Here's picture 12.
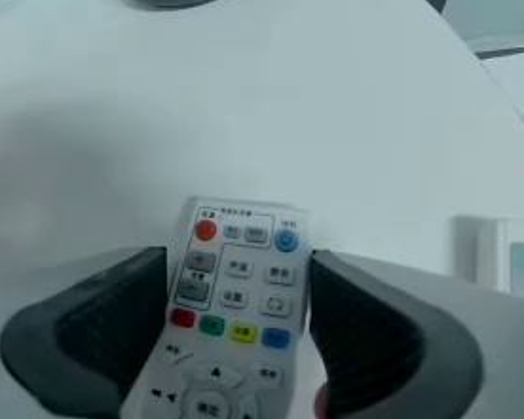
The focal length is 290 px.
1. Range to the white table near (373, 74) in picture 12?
150 millimeters.
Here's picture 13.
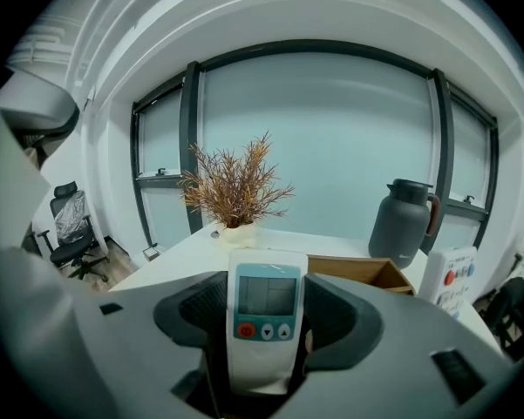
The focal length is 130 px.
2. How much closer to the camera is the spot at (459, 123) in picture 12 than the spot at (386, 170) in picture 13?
413 millimeters.
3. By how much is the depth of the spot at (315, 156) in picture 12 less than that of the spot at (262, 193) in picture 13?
155 millimeters.
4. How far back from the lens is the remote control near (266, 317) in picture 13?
74 millimeters.
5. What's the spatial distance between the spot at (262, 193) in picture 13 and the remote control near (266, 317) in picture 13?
244 millimeters.
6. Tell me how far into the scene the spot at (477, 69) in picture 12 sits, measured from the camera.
148 millimeters.
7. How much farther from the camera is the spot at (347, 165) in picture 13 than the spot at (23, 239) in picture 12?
490 millimeters.
